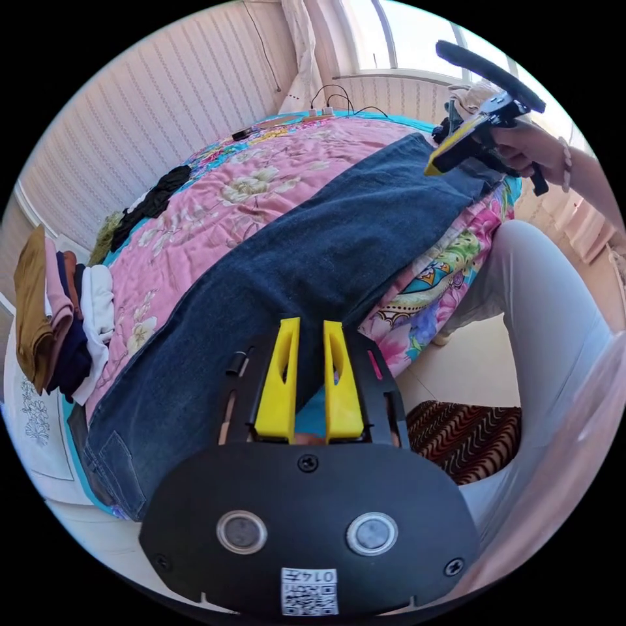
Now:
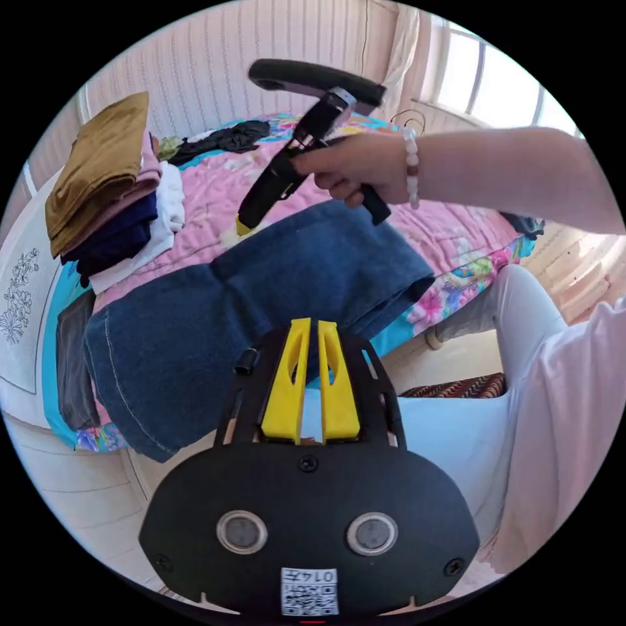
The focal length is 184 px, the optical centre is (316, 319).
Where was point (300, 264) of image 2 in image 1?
[164, 382]
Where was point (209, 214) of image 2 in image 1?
[124, 316]
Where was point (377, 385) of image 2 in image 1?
on the gripper
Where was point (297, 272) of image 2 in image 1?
[163, 394]
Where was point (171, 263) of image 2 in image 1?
[110, 378]
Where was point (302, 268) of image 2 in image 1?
[165, 388]
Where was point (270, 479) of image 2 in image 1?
on the gripper
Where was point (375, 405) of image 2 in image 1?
on the gripper
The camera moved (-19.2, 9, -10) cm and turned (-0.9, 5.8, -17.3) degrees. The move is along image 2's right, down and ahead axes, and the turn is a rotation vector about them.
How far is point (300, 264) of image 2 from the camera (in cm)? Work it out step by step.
Same point in image 1: (164, 382)
Lens distortion: too large to triangulate
Depth by eye ≈ 25.2 cm
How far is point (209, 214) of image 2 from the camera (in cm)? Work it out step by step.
Same point in image 1: (124, 316)
Lens distortion: too large to triangulate
Depth by eye ≈ 32.6 cm
